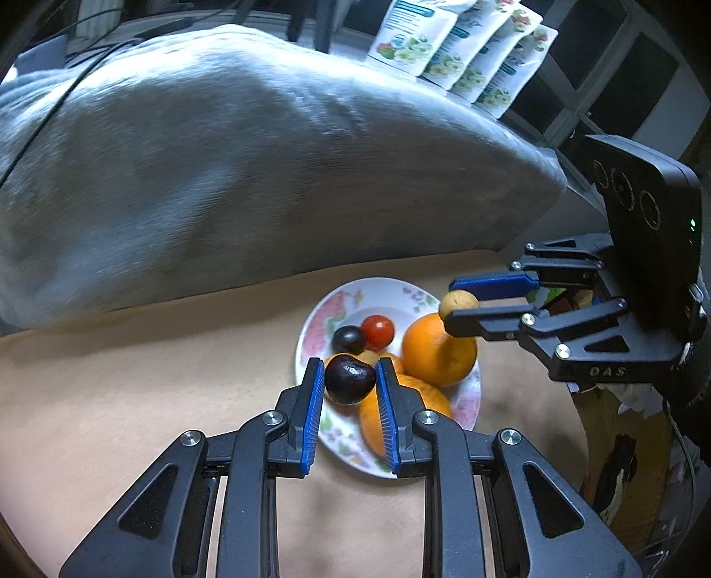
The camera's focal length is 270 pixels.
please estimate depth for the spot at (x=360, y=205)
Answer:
19.5 cm
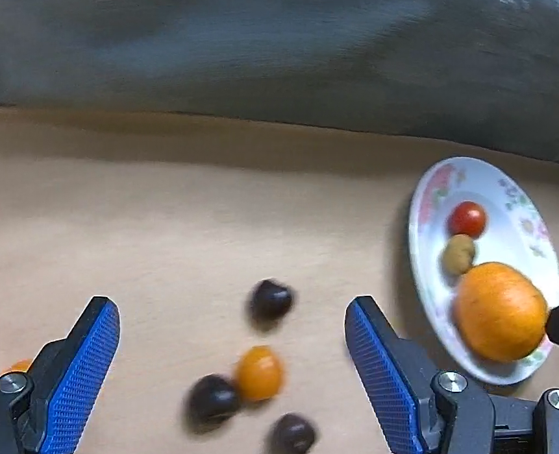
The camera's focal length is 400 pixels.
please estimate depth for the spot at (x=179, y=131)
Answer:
24.5 cm
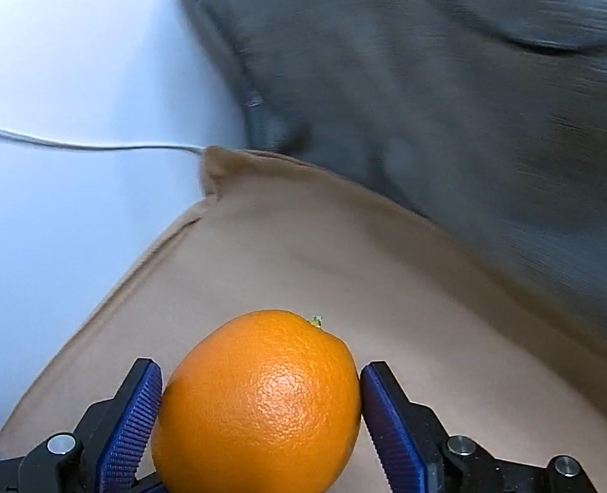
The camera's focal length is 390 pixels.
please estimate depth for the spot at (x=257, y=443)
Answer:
9.1 cm
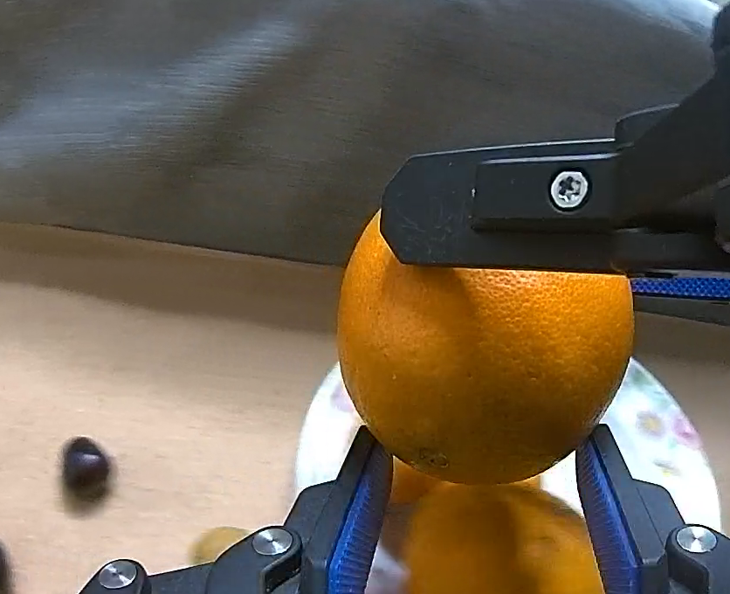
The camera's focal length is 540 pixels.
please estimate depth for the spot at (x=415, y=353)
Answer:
9.0 cm
